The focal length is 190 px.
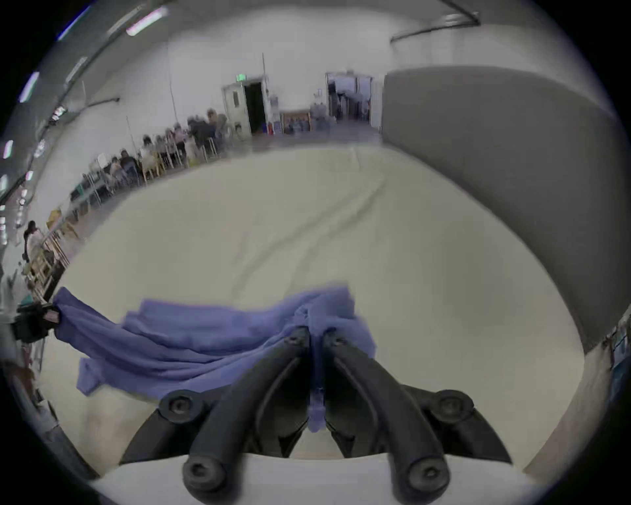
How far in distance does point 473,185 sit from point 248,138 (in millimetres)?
6785

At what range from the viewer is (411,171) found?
0.66m

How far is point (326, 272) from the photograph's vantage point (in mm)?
309

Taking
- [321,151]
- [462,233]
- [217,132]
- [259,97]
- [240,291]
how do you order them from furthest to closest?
[259,97] → [217,132] → [321,151] → [462,233] → [240,291]

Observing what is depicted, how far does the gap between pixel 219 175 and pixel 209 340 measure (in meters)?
0.81

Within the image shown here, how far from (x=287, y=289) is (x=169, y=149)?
5.85 metres

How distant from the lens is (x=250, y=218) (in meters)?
0.45

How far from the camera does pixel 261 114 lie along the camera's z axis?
17.929 feet

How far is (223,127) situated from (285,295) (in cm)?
562.5

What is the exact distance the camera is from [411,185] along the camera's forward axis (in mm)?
551

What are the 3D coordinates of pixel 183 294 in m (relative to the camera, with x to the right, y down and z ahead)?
(-0.243, 0.076, 0.284)

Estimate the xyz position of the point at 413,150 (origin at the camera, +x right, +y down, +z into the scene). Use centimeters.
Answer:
(50.6, -53.0, 78.5)

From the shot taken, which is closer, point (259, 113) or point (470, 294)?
point (470, 294)

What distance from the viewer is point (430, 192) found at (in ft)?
1.69

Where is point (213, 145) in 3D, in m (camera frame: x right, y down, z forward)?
(-2.623, -2.760, 3.851)

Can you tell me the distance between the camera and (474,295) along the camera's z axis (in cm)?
24.3

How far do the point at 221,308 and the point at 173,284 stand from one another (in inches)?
5.87

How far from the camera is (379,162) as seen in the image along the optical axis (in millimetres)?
745

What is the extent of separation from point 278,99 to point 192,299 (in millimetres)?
7055

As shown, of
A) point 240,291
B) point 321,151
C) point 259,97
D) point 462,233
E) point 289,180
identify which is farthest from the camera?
point 259,97

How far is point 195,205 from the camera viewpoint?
0.55m

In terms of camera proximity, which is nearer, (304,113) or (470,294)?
(470,294)

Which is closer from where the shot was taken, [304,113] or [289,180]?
[289,180]
